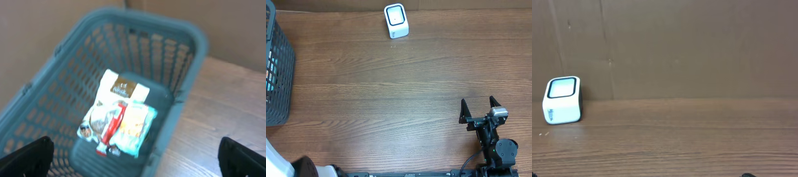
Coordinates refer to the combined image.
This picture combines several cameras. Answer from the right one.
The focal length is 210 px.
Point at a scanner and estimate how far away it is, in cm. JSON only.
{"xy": [563, 99], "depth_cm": 51.8}
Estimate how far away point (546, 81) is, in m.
0.66
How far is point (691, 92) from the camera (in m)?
0.61
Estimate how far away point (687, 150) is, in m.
0.40
